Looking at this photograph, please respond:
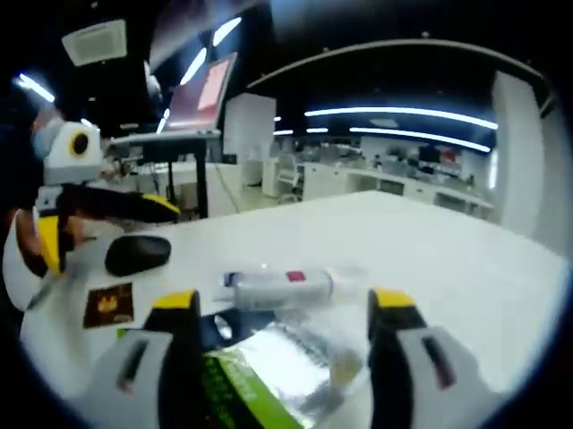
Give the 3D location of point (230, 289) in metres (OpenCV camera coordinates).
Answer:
(-0.057, 0.081, 0.179)

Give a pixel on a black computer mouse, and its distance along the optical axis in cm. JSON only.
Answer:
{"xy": [137, 254], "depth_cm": 17.4}

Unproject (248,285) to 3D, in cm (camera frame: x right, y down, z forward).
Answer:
(-3.1, 6.2, 14.8)

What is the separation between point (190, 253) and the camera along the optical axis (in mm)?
238

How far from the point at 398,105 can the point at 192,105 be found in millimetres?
4735

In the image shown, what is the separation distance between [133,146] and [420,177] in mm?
5091

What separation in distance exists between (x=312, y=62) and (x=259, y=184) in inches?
119.99

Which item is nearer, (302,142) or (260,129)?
(260,129)

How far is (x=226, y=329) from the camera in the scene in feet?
0.414

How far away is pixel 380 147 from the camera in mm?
4271

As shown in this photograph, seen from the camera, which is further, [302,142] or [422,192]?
[302,142]

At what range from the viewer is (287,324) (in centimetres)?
13.8

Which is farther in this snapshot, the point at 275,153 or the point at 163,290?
the point at 275,153

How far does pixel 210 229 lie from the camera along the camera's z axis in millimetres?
326

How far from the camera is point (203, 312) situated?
0.463 ft

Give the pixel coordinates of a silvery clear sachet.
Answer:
(287, 344)

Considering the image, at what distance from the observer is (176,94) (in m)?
0.517

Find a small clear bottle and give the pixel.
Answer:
(277,284)

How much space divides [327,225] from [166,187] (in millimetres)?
1559

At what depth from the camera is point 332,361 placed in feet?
0.329
